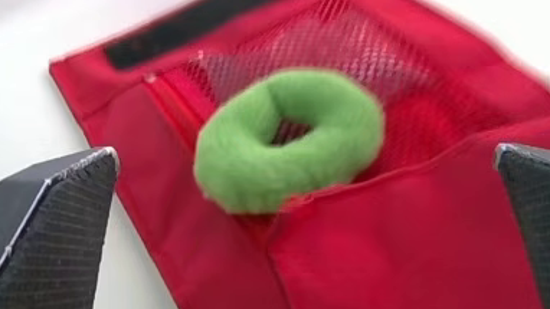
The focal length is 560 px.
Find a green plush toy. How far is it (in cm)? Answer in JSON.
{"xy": [249, 174], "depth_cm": 19.5}
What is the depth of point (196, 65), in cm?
27.8
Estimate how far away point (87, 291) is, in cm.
8.5
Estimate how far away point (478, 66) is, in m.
0.248
